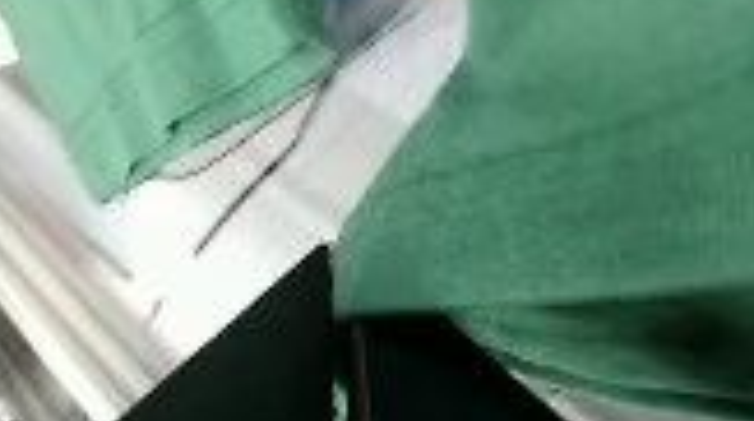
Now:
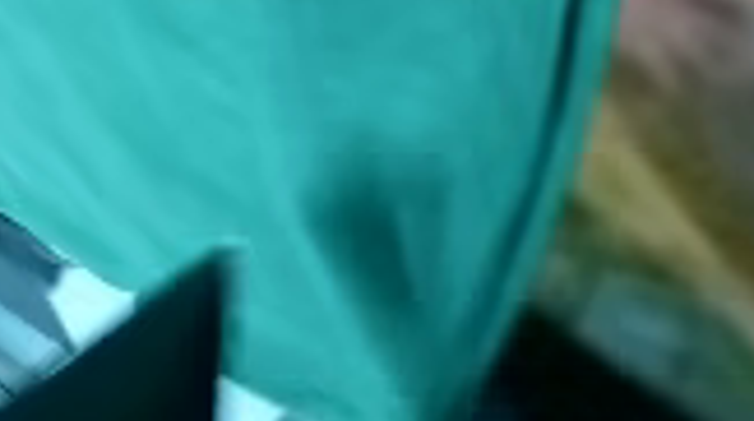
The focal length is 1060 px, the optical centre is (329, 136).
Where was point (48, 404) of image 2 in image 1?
on the gripper
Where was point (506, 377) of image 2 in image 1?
on the gripper
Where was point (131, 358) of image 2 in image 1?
on the gripper
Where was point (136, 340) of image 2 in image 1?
on the gripper
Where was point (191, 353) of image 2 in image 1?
on the gripper
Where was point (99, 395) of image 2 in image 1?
on the gripper
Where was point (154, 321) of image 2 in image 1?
on the gripper
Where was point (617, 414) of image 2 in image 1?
on the gripper
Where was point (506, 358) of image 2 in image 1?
on the gripper
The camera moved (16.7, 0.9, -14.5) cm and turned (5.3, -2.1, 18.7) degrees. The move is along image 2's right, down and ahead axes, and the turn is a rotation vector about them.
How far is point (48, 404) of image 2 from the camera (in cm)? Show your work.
Match in image 1: it moves with the camera, so can't triangulate
Estimated depth ≈ 13.7 cm
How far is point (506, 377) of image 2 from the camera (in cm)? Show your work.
Match in image 1: it moves with the camera, so can't triangulate
Estimated depth ≈ 15.4 cm
